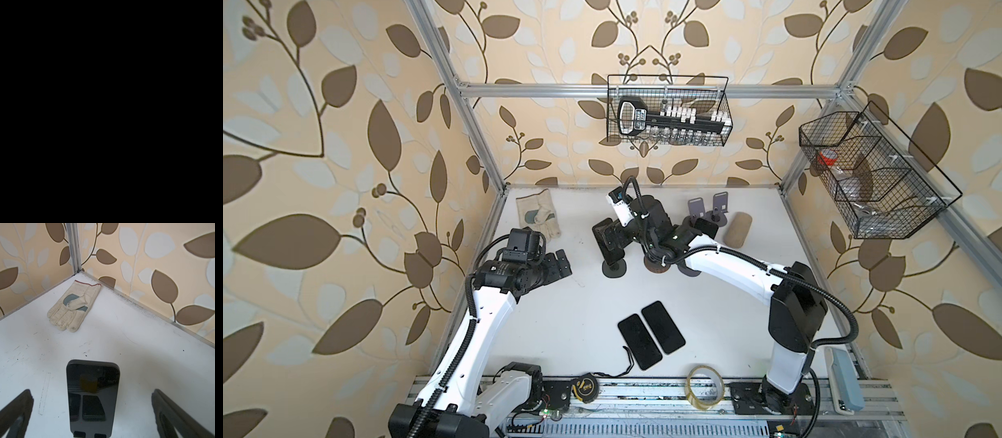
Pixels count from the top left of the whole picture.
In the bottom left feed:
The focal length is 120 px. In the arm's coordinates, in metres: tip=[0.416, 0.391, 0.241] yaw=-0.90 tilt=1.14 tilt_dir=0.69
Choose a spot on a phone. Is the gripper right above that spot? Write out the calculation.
Phone: pixel (92, 381)
Going straight down, the gripper lands at: (93, 420)
Error right in the image ≈ 0.000 m
Error up in the image ≈ 0.033 m
Image right, in the arm's axes = (cos(yaw), sin(yaw)) = (cos(-0.90), sin(-0.90)) = (0.622, -0.783)
Image up, in the arm's axes = (-sin(yaw), cos(yaw)) = (0.783, 0.622)
Move = error right × image right + error up × image up = 0.000 × (0.622, -0.783) + 0.033 × (0.783, 0.622) = (0.026, 0.021) m
Goal = tip + move = (0.416, 0.391) + (0.026, 0.021) = (0.442, 0.412) m
Length of the move = √(0.026² + 0.021²) = 0.033 m
Lined up (within 0.02 m)? 0.033 ≥ 0.02, so no
